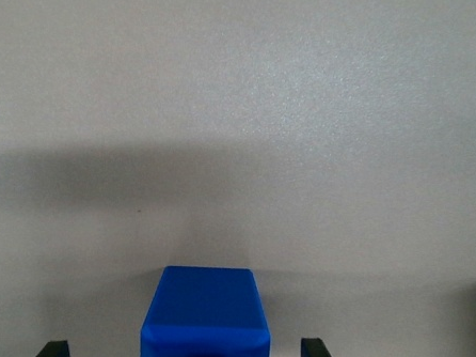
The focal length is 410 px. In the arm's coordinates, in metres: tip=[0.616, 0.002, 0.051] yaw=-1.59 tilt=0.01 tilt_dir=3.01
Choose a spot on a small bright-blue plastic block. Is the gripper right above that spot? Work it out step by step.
Small bright-blue plastic block: at (204, 330)
Spot straight below the gripper: (189, 338)
Error right in the image ≈ 0.007 m
Error up in the image ≈ 0.006 m
Image right, in the arm's axes = (cos(yaw), sin(yaw)) = (cos(-1.59), sin(-1.59)) = (-0.019, -1.000)
Image up, in the arm's axes = (-sin(yaw), cos(yaw)) = (1.000, -0.019)
Move = error right * image right + error up * image up = 0.007 * (-0.019, -1.000) + 0.006 * (1.000, -0.019) = (0.006, -0.007) m
Goal = tip + move = (0.616, 0.002) + (0.006, -0.007) = (0.622, -0.005) m
Length of the move = sqrt(0.006^2 + (-0.007)^2) = 0.009 m
Lined up (within 0.02 m)? 0.009 < 0.02, so yes
